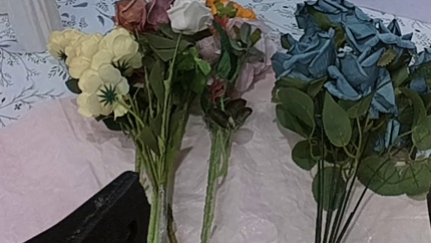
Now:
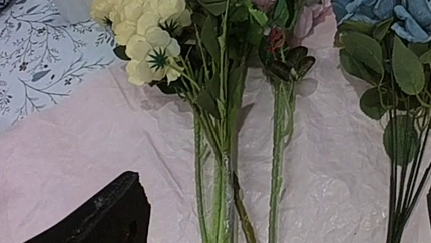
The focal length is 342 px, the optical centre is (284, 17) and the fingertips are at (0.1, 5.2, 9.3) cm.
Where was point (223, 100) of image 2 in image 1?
[163, 138]
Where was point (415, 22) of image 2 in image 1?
[346, 81]
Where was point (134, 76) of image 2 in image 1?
[84, 108]
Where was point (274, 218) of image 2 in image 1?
out of view
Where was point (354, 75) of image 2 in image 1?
[288, 128]
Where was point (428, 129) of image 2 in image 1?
[354, 177]
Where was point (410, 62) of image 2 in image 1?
[339, 117]
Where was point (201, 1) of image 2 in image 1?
[153, 46]
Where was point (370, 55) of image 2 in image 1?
[303, 110]
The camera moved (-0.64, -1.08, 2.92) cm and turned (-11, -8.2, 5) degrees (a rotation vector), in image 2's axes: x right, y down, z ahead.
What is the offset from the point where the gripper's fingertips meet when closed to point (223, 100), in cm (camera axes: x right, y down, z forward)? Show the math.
In image 1: (163, 138)
Lens distortion: too large to triangulate
Depth by eye ≈ 27.0 cm
Right of the camera ≈ -5.0 cm
Down from the camera ≈ 6.8 cm
Offset = (right, down, depth) - fingertips = (-5.0, 6.8, 27.0) - (0.1, 5.2, 9.3) = (-5.1, 1.6, 17.7) cm
Between the fingers? no
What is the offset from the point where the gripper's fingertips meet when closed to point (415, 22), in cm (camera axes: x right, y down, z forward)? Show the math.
In image 1: (346, 81)
Lens distortion: too large to triangulate
Depth by eye ≈ 26.7 cm
Right of the camera ≈ 10.8 cm
Down from the camera ≈ 0.4 cm
Offset = (right, down, depth) - fingertips = (10.8, 0.4, 26.7) - (0.1, 5.2, 9.3) = (10.7, -4.8, 17.4) cm
Between the fingers? no
